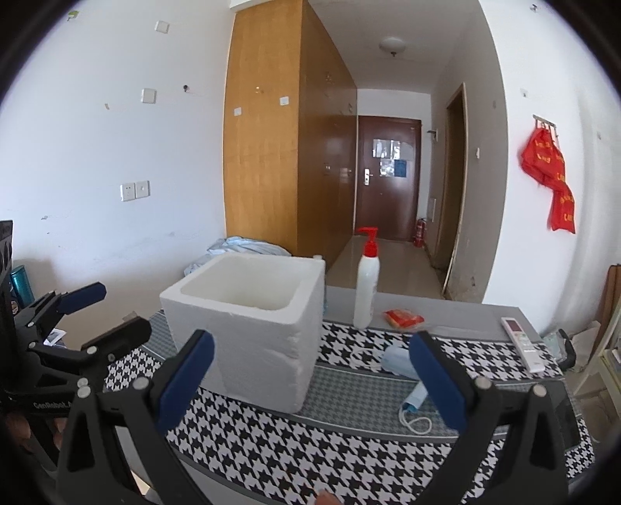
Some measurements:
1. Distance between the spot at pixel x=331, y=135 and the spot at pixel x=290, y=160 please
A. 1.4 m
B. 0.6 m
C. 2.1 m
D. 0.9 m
D
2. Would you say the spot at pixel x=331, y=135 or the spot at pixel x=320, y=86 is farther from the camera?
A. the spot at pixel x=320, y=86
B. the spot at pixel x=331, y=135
B
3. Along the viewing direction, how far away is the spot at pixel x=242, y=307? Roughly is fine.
0.2 m.
